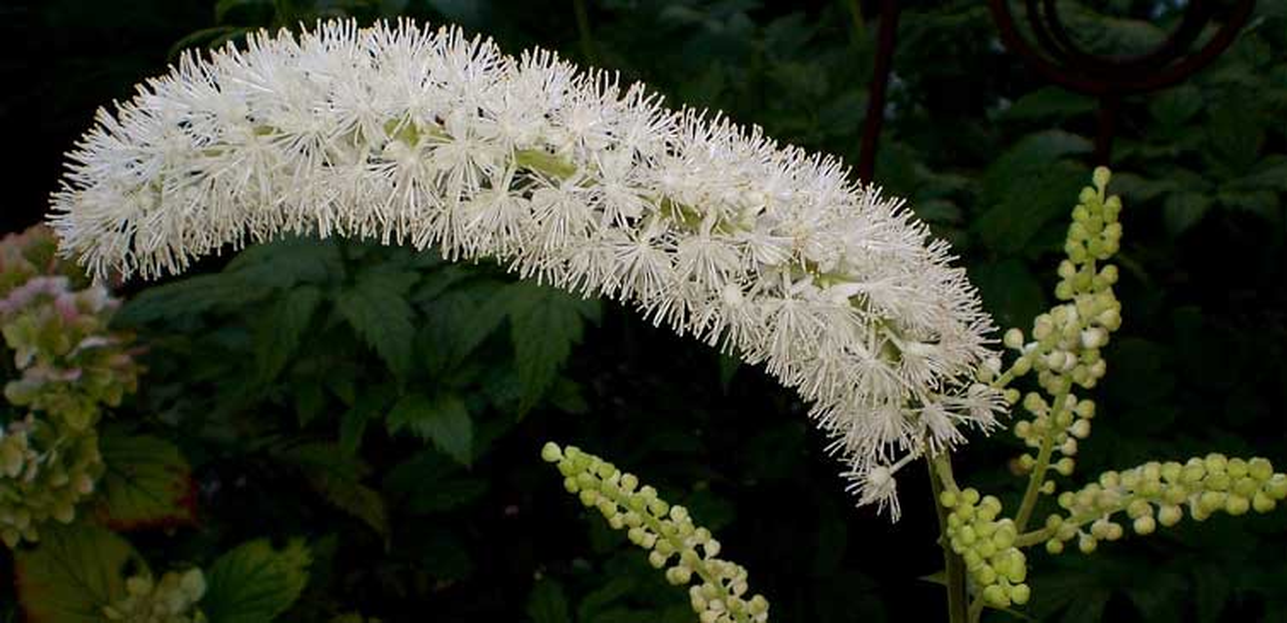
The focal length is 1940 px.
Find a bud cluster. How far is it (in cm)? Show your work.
Location: (1069, 335)
Opposite edges: (1042, 489), (1106, 171)
Span in pixels = sqrt((1106 - 1042)^2 + (489 - 171)^2) = 324 px
Actual span ≈ 5.3 cm
Distance from the camera = focal length * actual span / span in pixels = 1940 * 5.3 / 324 = 31.7 cm
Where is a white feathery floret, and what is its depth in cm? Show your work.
Location: (548, 207)
Opposite edges: (104, 111), (985, 323)
Span in pixels = sqrt((985 - 104)^2 + (323 - 111)^2) = 906 px
Actual span ≈ 16.0 cm
Distance from the camera = focal length * actual span / span in pixels = 1940 * 16.0 / 906 = 34.3 cm
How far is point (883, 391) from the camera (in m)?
0.337
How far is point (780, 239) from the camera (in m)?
0.335
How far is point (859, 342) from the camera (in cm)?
33.5
